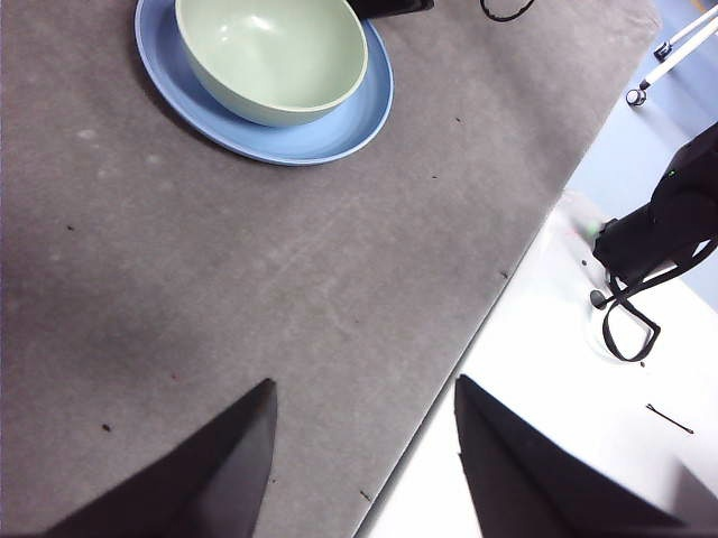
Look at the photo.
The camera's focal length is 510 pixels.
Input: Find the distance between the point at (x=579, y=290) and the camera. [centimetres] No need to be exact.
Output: 48 centimetres from the camera.
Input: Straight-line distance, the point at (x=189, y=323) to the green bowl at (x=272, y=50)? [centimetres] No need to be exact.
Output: About 25 centimetres, straight-line.
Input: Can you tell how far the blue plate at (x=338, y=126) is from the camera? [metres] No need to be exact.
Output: That's 0.43 metres.
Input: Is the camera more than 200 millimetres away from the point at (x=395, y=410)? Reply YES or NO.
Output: YES
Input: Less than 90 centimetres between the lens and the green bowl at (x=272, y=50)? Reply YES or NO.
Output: YES
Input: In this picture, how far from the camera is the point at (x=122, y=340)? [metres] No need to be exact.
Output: It's about 0.30 metres away.
